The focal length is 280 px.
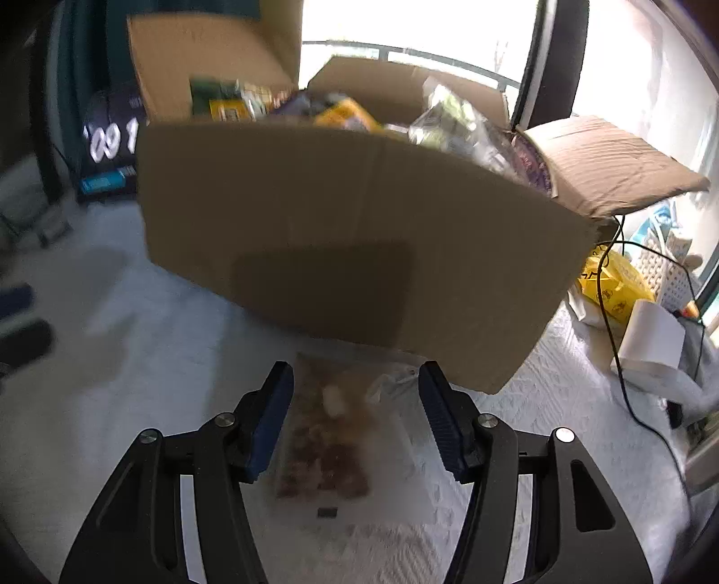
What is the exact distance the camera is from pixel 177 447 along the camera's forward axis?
6.5 centimetres

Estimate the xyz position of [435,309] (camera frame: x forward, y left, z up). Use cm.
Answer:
(13.0, -3.9, -0.7)

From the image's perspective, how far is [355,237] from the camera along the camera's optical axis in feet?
0.398

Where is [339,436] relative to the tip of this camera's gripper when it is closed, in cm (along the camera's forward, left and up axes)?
(0.7, 1.0, -4.1)

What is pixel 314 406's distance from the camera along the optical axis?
0.147 meters

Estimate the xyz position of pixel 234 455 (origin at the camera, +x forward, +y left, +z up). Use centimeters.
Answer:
(6.5, 3.5, -4.7)

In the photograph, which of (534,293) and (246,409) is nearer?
(246,409)

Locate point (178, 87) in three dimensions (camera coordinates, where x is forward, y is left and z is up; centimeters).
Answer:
(13.1, 13.3, 15.6)

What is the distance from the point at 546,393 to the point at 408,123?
31.0 centimetres

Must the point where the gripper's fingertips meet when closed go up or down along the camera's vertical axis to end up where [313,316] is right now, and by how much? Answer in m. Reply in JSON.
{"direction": "up", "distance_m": 0.024}

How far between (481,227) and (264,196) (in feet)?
0.322

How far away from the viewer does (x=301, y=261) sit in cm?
13.6

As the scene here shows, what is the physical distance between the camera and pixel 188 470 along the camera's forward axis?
0.061 m

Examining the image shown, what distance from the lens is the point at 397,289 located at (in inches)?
5.12

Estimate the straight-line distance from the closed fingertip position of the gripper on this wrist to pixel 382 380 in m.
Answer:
0.041

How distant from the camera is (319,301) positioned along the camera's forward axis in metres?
0.147

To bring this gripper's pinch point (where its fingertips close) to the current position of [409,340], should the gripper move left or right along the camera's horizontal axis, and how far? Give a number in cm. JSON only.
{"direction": "right", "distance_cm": 2.7}

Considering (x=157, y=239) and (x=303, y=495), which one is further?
(x=157, y=239)

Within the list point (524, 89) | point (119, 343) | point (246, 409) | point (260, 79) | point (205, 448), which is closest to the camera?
point (205, 448)

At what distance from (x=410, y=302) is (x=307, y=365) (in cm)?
7.6

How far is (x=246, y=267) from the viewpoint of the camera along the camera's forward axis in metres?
0.148

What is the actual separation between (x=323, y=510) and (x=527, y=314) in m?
0.141

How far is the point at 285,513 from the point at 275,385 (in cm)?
7.4

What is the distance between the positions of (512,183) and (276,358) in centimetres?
15.7

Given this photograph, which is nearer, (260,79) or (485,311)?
(485,311)

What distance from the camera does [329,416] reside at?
0.144 meters

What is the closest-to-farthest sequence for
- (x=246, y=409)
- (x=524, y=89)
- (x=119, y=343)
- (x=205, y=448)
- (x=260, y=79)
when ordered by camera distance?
1. (x=205, y=448)
2. (x=246, y=409)
3. (x=119, y=343)
4. (x=260, y=79)
5. (x=524, y=89)
